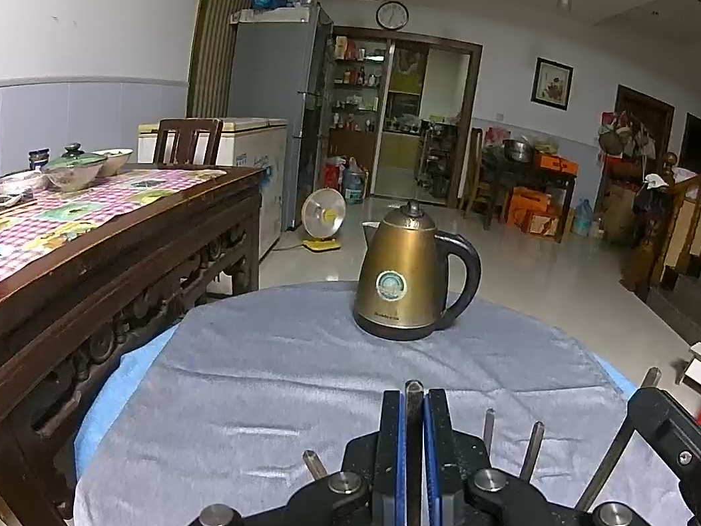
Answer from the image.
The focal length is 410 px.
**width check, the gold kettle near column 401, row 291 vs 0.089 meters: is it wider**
yes

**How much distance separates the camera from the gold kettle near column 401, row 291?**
680 millimeters

